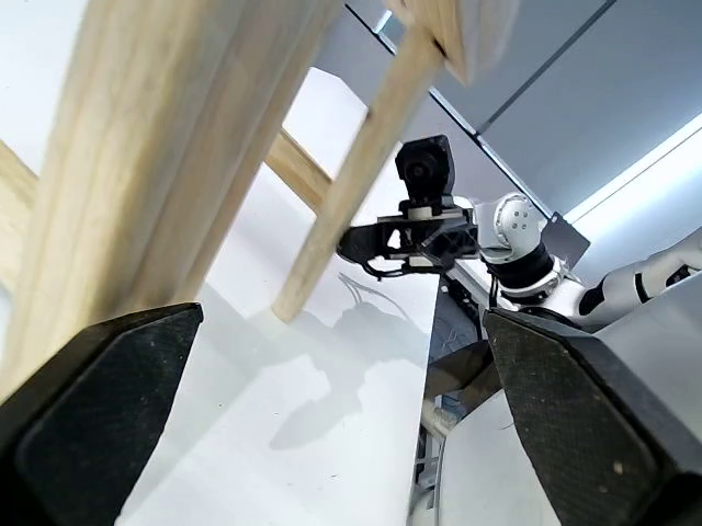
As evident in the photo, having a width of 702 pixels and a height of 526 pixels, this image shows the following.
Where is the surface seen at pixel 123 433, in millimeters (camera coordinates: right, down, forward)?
(-45, 29, 66)

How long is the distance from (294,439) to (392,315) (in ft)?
0.725

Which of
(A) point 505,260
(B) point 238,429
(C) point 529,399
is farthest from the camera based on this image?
(A) point 505,260

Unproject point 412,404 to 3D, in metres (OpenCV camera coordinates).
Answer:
(0.060, 0.115, 0.324)

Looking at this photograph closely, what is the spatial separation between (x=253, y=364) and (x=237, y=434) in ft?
0.163

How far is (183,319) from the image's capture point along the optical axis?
0.084 m

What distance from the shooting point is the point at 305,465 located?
21.0 cm

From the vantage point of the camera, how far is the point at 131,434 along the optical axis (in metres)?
0.069

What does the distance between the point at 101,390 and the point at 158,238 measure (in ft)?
0.144

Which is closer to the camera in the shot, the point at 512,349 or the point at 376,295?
the point at 512,349

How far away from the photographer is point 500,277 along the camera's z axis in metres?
0.397

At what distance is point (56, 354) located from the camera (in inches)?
2.43

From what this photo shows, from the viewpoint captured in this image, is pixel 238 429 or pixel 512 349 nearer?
pixel 512 349

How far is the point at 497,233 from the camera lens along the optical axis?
0.361 meters

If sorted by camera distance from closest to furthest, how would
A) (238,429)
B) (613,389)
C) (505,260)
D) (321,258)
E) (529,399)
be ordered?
(613,389) → (529,399) → (238,429) → (321,258) → (505,260)

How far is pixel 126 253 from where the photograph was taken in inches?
3.28

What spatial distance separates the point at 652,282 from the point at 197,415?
0.404 meters

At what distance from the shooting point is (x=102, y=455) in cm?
6.1

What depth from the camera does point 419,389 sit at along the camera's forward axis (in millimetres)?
348

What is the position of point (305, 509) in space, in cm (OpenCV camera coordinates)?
(-2.6, 12.8, 19.3)

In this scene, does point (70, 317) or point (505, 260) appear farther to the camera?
point (505, 260)

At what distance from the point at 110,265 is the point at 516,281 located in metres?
0.395

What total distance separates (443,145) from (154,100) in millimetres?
233
